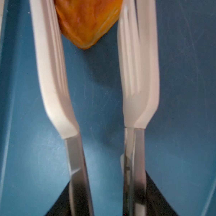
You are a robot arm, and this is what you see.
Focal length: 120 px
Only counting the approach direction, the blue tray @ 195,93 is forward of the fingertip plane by 64 mm.
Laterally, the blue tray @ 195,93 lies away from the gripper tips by 99 mm to the right.
